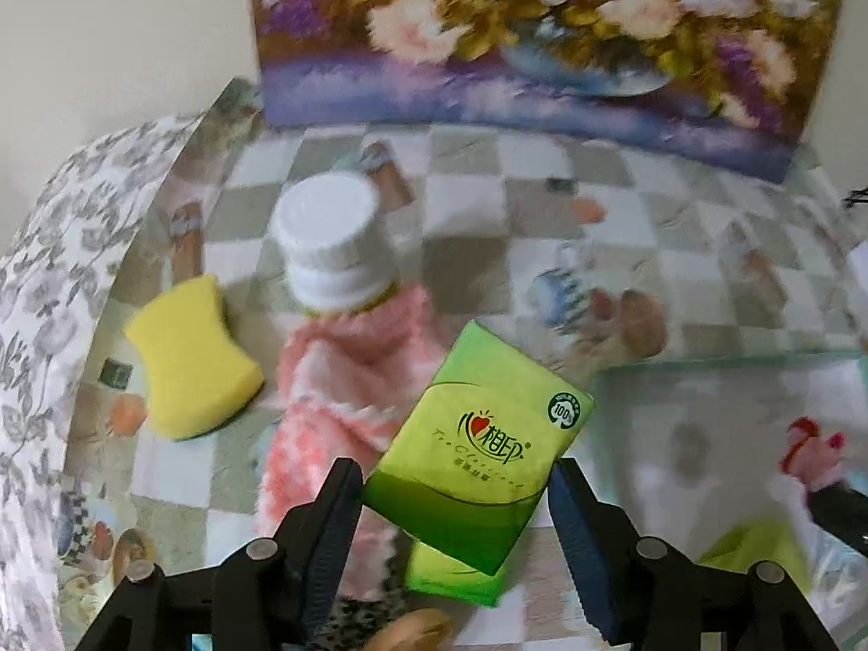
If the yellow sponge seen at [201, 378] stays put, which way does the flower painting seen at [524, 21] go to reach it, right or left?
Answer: left
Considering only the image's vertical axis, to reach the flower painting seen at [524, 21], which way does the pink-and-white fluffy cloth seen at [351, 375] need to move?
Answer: up
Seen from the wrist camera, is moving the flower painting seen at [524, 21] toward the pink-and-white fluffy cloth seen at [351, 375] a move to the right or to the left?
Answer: left
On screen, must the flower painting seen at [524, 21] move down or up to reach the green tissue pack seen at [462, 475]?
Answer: down
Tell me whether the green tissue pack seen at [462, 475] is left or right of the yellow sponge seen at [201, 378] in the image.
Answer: right
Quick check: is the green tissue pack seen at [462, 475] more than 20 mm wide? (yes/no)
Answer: yes
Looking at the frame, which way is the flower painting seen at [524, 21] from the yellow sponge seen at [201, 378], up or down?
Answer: up
